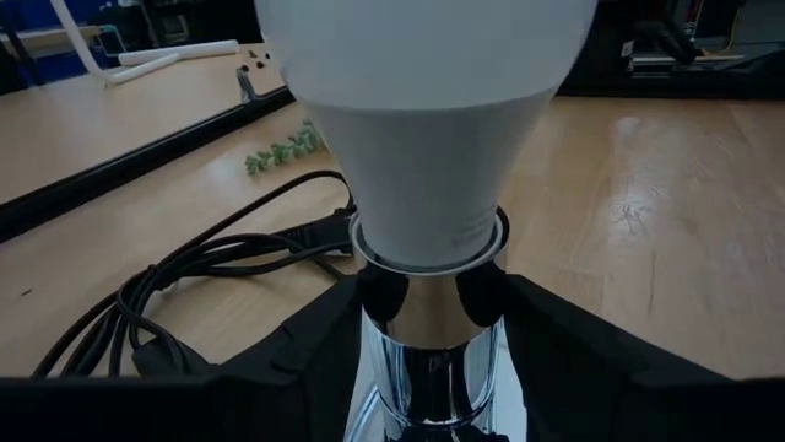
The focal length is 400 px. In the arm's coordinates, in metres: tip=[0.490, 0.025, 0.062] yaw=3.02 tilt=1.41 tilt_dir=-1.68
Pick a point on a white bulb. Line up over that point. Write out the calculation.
White bulb: pixel (423, 79)
Where the gripper would land: (436, 433)
Error right in the picture ≈ -0.003 m
Error up in the picture ≈ -0.028 m, ignoring height (the point only appears above the landing spot because of the viewpoint)
Picture right, in the arm's axes = (cos(yaw), sin(yaw)) = (cos(3.02), sin(3.02)) = (-0.993, 0.121)
Picture up, in the arm's axes = (-sin(yaw), cos(yaw)) = (-0.121, -0.993)
Move = error right × picture right + error up × picture up = -0.003 × (-0.993, 0.121) + (-0.028) × (-0.121, -0.993) = (0.006, 0.027) m
Goal = tip + move = (0.490, 0.025) + (0.006, 0.027) = (0.496, 0.052) m
Length of the move = √(0.006² + 0.027²) = 0.028 m
Lined up before moving (within 0.02 m)? 0.028 ≥ 0.02, so no
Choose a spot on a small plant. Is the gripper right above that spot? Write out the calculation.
Small plant: pixel (307, 141)
Where the gripper would land: (436, 433)
Error right in the picture ≈ -0.097 m
Error up in the picture ≈ 0.275 m
Picture right, in the arm's axes = (cos(yaw), sin(yaw)) = (cos(3.02), sin(3.02)) = (-0.993, 0.121)
Picture up, in the arm's axes = (-sin(yaw), cos(yaw)) = (-0.121, -0.993)
Move = error right × picture right + error up × picture up = -0.097 × (-0.993, 0.121) + 0.275 × (-0.121, -0.993) = (0.063, -0.285) m
Goal = tip + move = (0.490, 0.025) + (0.063, -0.285) = (0.553, -0.260) m
Length of the move = √(0.063² + (-0.285)²) = 0.292 m
Lined up (within 0.02 m)? 0.292 ≥ 0.02, so no
